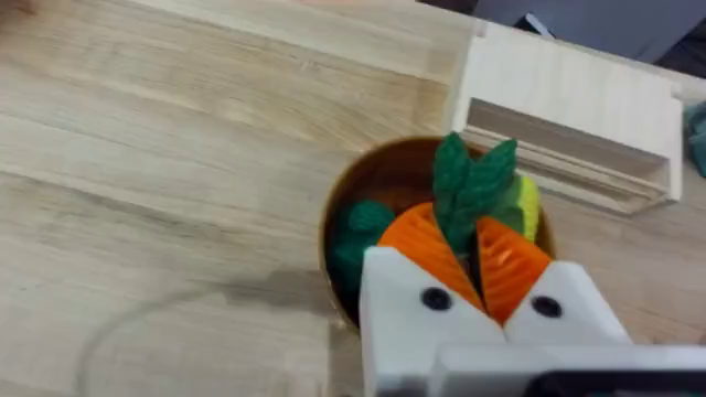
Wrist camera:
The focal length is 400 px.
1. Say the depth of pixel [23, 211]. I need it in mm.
Depth: 310 mm.
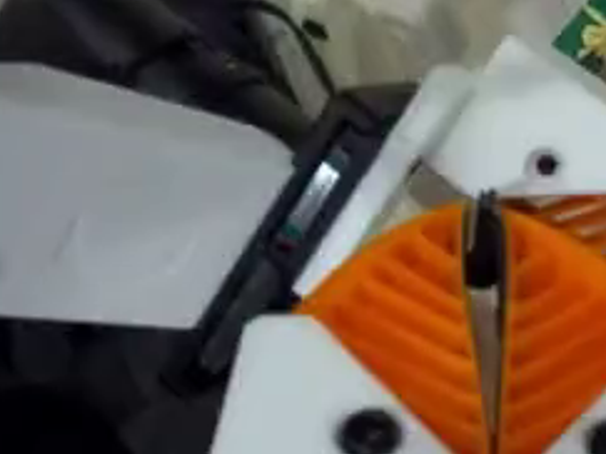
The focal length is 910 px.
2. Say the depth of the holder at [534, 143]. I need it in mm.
Depth: 219 mm.
